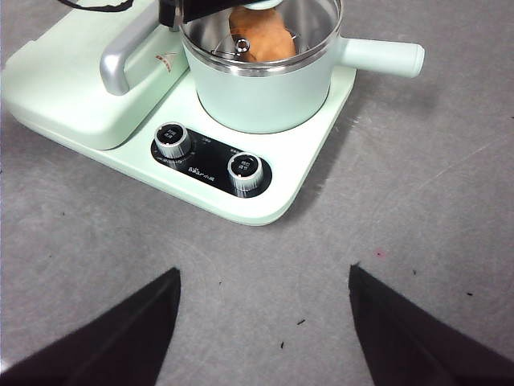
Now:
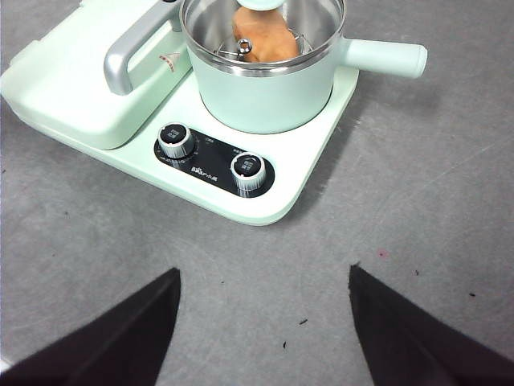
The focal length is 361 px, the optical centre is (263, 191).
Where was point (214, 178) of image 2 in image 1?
[211, 179]
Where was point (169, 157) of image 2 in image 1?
[166, 157]
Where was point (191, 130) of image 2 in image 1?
[188, 130]
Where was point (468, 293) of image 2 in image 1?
[466, 293]
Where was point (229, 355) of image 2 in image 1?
[227, 356]
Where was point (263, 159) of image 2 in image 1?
[261, 159]
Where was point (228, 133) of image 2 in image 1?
[225, 133]
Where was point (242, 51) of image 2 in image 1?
[239, 51]
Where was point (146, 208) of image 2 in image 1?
[143, 209]
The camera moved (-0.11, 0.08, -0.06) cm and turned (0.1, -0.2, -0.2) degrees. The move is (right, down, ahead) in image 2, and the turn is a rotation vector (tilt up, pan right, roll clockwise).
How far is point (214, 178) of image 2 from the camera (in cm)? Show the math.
Match in image 1: (211, 179)
Lens distortion: small
With the camera's turn undone = (211, 179) rotated by (-0.1, 0.2, 0.2) degrees = (212, 179)
Parallax in x = 212 − 214 = -2 px, too small to triangulate
Depth by eye ≈ 35.8 cm
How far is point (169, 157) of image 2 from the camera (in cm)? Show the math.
Match in image 1: (166, 157)
Lens distortion: small
With the camera's turn undone = (166, 157) rotated by (-0.1, 0.2, 0.2) degrees = (167, 157)
Parallax in x = 167 − 169 = -2 px, too small to triangulate
Depth by eye ≈ 37.0 cm
